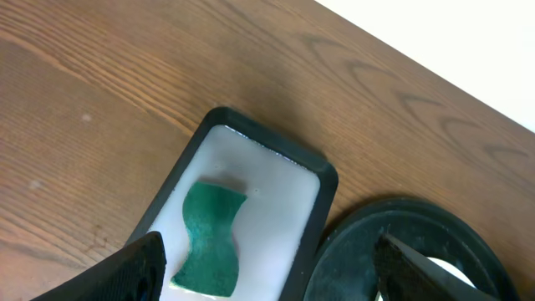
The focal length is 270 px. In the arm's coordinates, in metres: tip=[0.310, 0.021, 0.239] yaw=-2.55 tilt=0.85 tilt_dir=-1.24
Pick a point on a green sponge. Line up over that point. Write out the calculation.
Green sponge: at (209, 238)
Spot straight below the gripper: (209, 249)
Error right in the picture ~ -0.001 m
Error up in the picture ~ 0.011 m
Picture right, in the arm's axes = (cos(yaw), sin(yaw)) = (cos(-2.55), sin(-2.55)) = (-0.830, -0.558)
Picture up, in the arm's axes = (-sin(yaw), cos(yaw)) = (0.558, -0.830)
Move = error right * picture right + error up * picture up = -0.001 * (-0.830, -0.558) + 0.011 * (0.558, -0.830) = (0.007, -0.009) m
Target = tip + move = (0.310, 0.021) + (0.007, -0.009) = (0.317, 0.012) m
Length of the move = sqrt(0.007**2 + (-0.009)**2) = 0.011 m
Lined up to begin with (within 0.02 m)? 0.011 < 0.02, so yes
